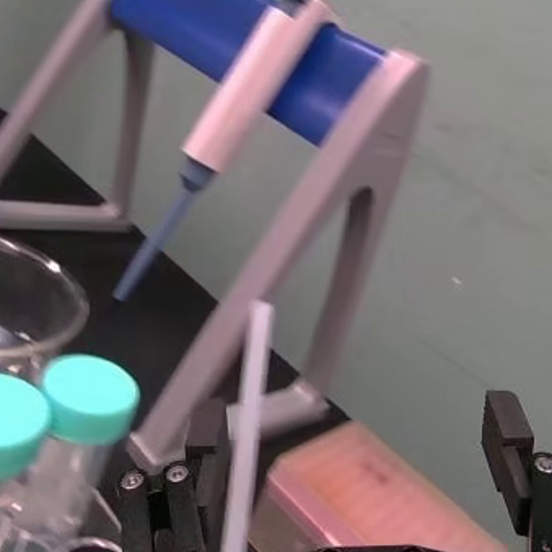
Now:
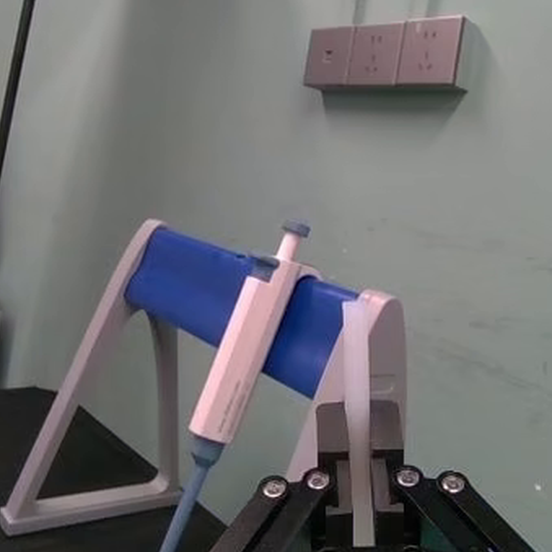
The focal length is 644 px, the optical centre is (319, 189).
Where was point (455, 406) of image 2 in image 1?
[399, 196]
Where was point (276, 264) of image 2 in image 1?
[306, 1]
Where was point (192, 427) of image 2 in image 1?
[188, 150]
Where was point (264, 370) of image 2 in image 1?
[268, 110]
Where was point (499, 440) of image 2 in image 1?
[433, 233]
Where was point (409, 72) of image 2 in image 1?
out of view
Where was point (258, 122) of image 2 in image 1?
out of view
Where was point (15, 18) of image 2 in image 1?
out of view
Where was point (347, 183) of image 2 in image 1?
out of view
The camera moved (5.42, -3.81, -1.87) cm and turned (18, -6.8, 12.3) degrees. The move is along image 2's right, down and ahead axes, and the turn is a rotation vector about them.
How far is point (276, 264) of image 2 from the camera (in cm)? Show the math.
Same point in image 1: (306, 1)
Lens distortion: small
Without the rotation = (306, 1) rotated by (-18, 6.8, -12.3) degrees = (365, 206)
Disparity in x = 365 - 276 = 89 px
Pixels from centre = 365 - 319 = 46 px
Depth = (focal length × move right - pixels from centre × move ahead) / disparity = (644 × 5.42 - 46 × (-1.87)) / 89 = (3490.48 - (-86.02)) / 89 = 3576.5 / 89 = 40.2 cm
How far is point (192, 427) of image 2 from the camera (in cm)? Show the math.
Same point in image 1: (188, 150)
Lens distortion: small
Without the rotation = (188, 150) rotated by (-18, 6.8, -12.3) degrees = (280, 375)
Disparity in x = 280 - 192 = 88 px
Pixels from centre = 280 - 319 = -39 px
Depth = (focal length × move right - pixels from centre × move ahead) / disparity = (644 × 5.42 - (-39) × (-1.87)) / 88 = (3490.48 - 72.93) / 88 = 3417.55 / 88 = 38.8 cm
